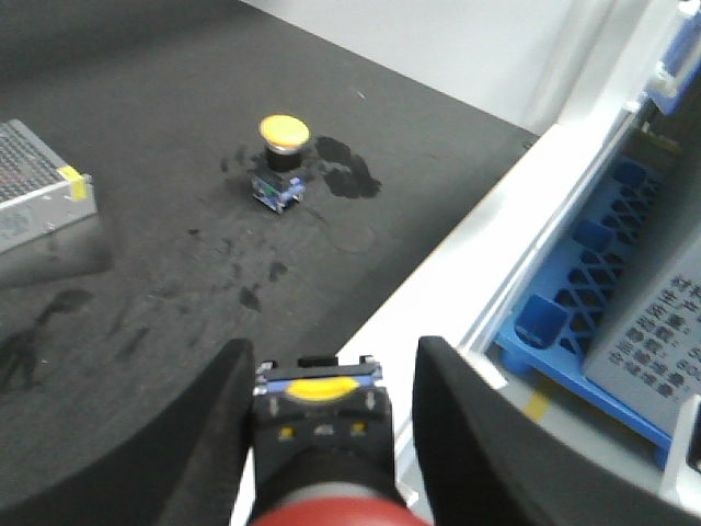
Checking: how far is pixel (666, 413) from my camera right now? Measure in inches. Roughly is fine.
Depth: 42 in.
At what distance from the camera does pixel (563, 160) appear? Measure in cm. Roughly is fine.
57 cm, roughly.
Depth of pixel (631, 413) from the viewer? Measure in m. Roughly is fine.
About 1.11 m.
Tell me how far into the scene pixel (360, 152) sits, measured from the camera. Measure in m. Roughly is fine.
Approximately 0.56 m.
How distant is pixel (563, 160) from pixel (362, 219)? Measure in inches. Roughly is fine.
9 in or so.
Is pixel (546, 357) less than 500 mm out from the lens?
No.
